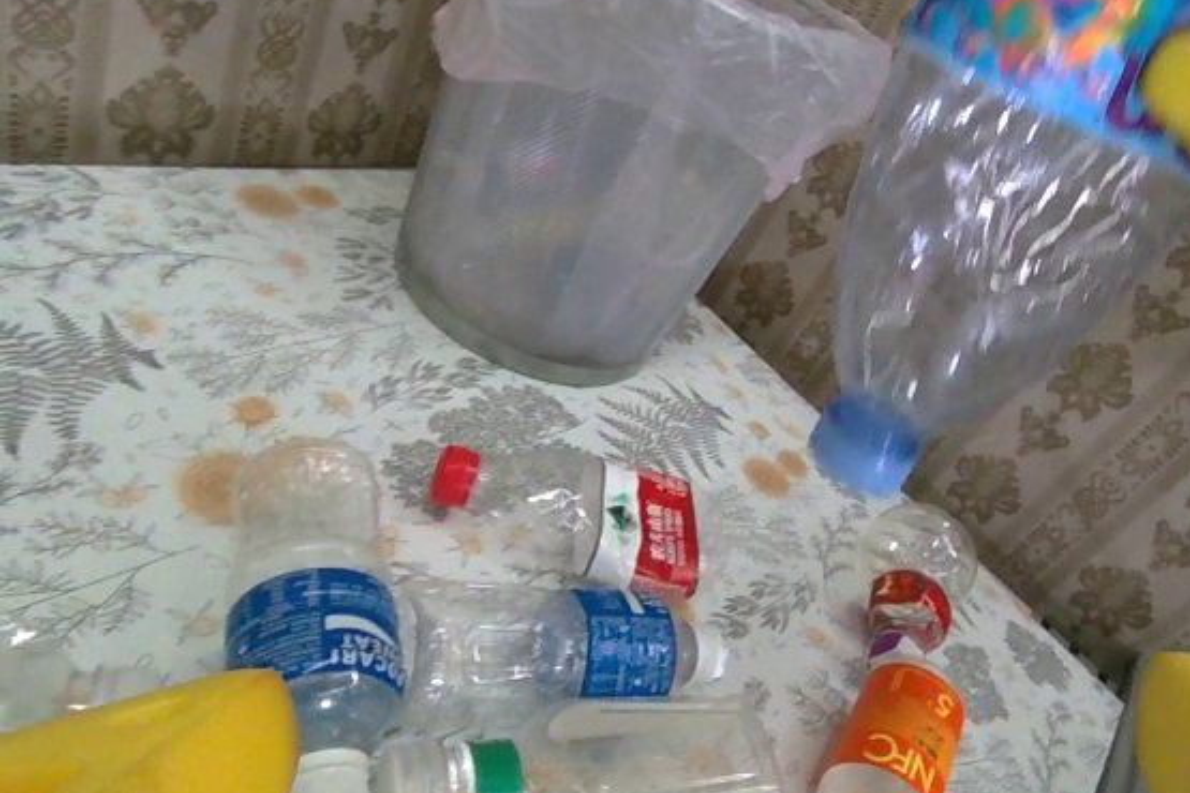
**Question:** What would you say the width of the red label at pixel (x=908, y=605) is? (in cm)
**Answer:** 5.0 cm.

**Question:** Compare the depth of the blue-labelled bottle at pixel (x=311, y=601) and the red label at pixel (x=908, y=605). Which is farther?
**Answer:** The red label.

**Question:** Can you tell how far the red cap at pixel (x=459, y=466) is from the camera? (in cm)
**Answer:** 43.3 cm.

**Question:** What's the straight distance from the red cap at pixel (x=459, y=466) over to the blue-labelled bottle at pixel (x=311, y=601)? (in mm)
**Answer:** 130 mm.

